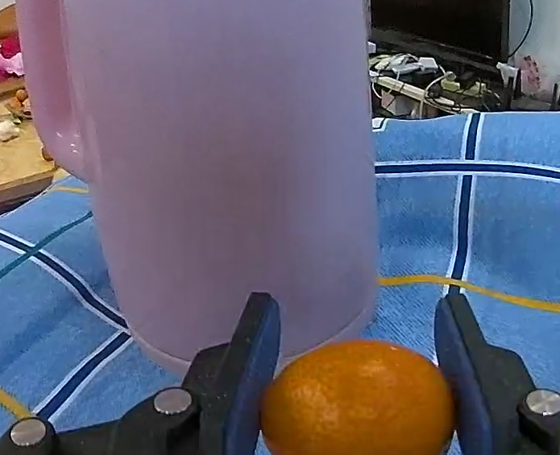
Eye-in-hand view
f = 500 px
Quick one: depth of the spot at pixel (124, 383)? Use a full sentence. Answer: The spot at pixel (124, 383) has a depth from the camera of 216 millimeters.
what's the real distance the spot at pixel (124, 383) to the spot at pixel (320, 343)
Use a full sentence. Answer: From the spot at pixel (124, 383) to the spot at pixel (320, 343) it is 93 millimeters.
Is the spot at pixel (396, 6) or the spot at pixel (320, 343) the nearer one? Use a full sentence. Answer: Between the spot at pixel (320, 343) and the spot at pixel (396, 6), the nearer to the camera turns out to be the spot at pixel (320, 343).
